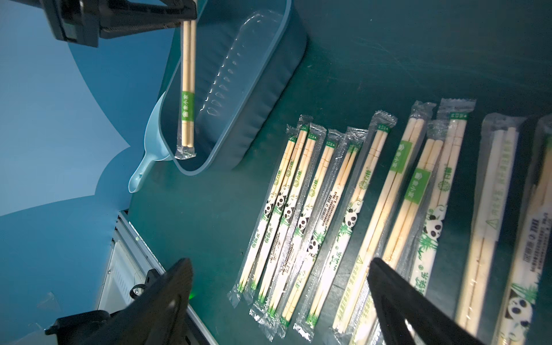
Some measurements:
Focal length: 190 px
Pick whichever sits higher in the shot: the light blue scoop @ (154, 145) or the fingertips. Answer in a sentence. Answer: In the shot, the light blue scoop @ (154, 145) appears higher than the fingertips.
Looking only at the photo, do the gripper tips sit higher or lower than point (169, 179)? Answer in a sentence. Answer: The gripper tips are lower in the photo.
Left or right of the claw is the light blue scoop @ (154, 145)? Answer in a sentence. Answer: With respect to the fingers, the light blue scoop @ (154, 145) is located on the left.
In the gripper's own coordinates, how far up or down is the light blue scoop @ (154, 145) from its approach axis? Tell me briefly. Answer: Move the gripper 5.6 centimetres down.
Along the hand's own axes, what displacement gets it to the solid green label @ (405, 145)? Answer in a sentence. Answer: The fingertips will meet the solid green label @ (405, 145) after a gripper-frame move of 11.7 centimetres right, 2.5 centimetres up and 10.3 centimetres forward.
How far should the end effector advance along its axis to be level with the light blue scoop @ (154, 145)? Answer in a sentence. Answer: In the gripper's forward direction, the gap from the tips to the light blue scoop @ (154, 145) measures 31.1 centimetres.
